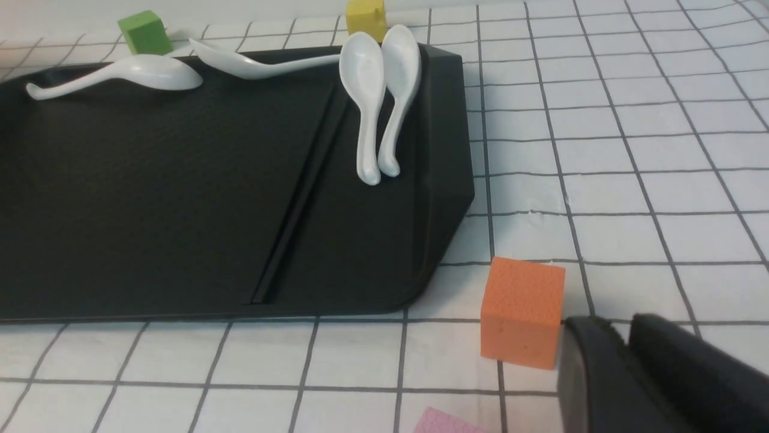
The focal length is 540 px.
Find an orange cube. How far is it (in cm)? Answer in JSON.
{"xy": [521, 307], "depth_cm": 22.5}
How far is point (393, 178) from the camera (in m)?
0.342
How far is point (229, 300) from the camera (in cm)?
28.5
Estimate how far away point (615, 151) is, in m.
0.341
